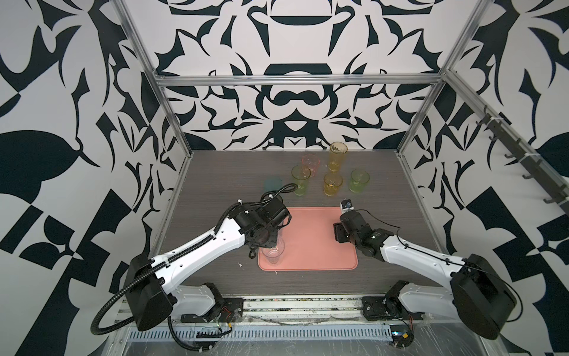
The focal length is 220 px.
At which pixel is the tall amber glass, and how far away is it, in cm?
(337, 156), 111.8 cm
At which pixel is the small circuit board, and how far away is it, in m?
(402, 337), 0.715 m
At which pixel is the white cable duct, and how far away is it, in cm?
(304, 334), 71.6 cm
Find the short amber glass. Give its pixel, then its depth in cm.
(332, 183), 107.8 cm
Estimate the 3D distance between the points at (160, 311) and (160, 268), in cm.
8.8
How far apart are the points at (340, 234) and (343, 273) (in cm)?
16.3
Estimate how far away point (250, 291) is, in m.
0.799
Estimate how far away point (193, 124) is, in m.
1.151
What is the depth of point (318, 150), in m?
1.277
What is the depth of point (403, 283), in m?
0.677
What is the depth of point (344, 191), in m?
1.082
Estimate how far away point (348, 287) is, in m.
0.807
